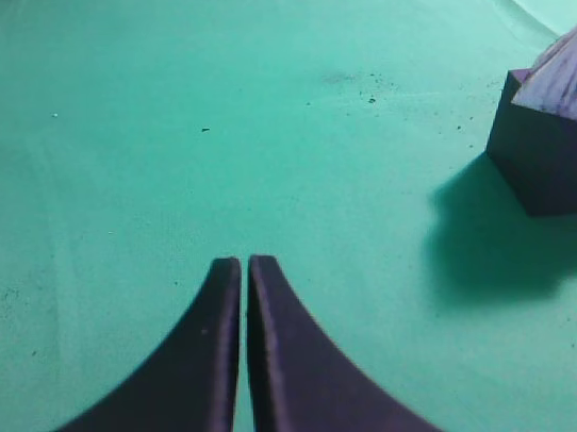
I need to center on the pyramid at (558,81). Shift left or right?
right
Measure how far the cube block at (537,156) is from the gripper's fingertips. Report lengths in mm.
245 millimetres
wrist cam says up or down from the gripper's centerline for the pyramid at (558,81)?
up
Along the approach direction, how far must the gripper still advance to reach the pyramid at (558,81) (mm)?
170 millimetres
